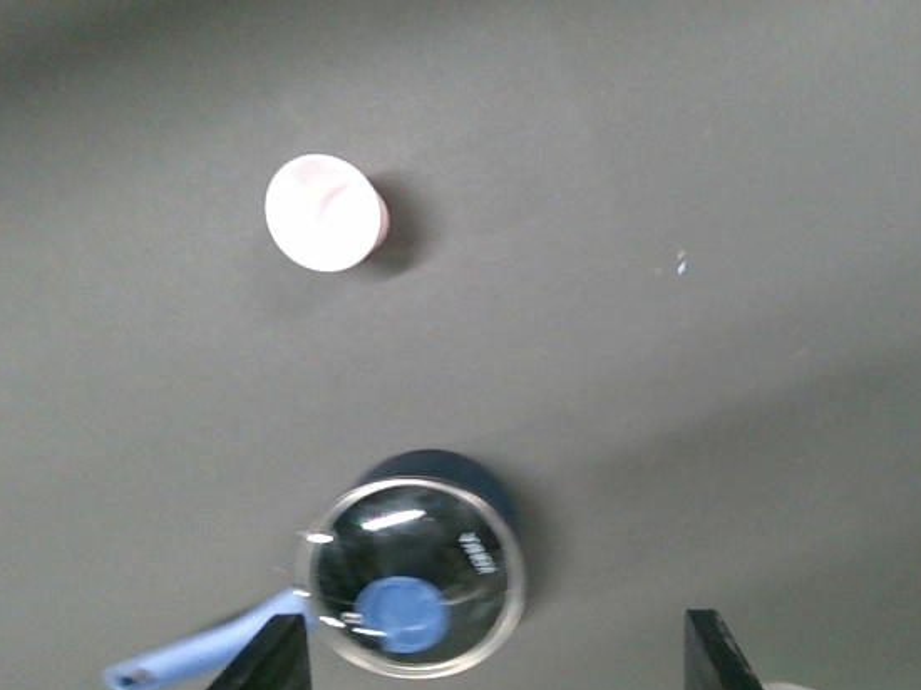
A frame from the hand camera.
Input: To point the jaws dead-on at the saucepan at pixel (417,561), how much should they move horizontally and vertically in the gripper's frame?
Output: Left by 8.4 cm; down by 8.4 cm.
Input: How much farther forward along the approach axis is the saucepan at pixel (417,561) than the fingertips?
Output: 32.7 cm.
